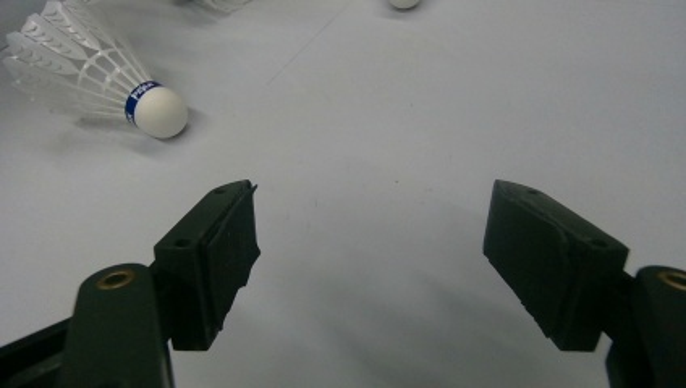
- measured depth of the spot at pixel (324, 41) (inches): 8.9
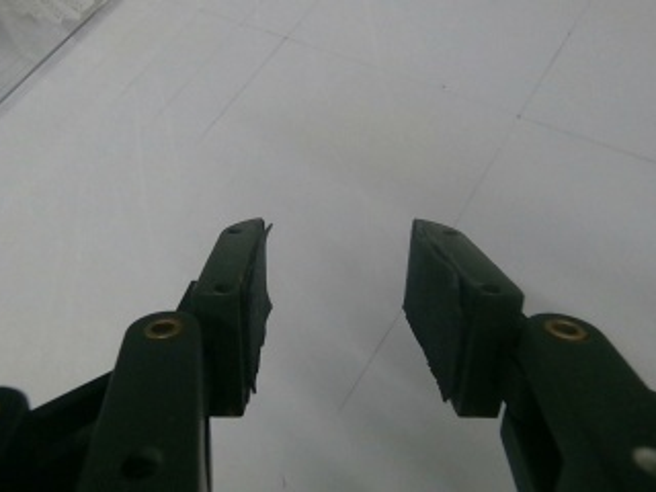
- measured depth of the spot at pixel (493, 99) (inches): 7.5
